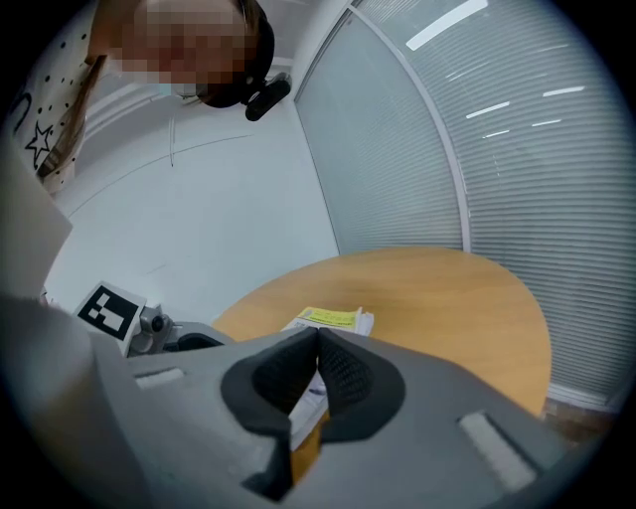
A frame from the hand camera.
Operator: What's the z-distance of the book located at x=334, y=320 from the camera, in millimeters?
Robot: 326 millimeters.
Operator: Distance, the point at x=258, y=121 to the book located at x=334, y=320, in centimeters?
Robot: 214.8 centimeters.
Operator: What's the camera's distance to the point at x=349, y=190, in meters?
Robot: 1.082 meters.
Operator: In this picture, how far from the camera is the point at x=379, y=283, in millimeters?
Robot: 461 millimeters.
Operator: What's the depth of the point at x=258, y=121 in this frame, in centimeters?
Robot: 136.4 centimeters.
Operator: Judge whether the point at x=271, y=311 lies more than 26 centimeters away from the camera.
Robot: Yes.
